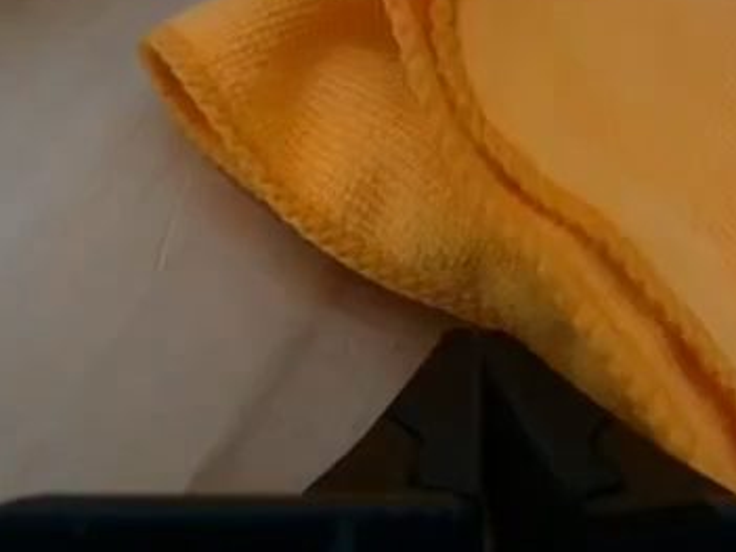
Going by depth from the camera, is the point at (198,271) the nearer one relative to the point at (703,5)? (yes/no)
yes

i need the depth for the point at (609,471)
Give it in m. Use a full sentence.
The z-distance from the camera to the point at (609,471) is 0.06 metres.

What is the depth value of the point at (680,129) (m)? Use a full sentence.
From the lens, the point at (680,129) is about 0.14 metres away.

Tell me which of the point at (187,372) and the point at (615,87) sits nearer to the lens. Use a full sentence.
Of the point at (187,372) and the point at (615,87), the lower depth value goes to the point at (187,372).

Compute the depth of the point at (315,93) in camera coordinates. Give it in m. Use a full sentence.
The z-distance from the camera to the point at (315,93) is 0.12 metres.

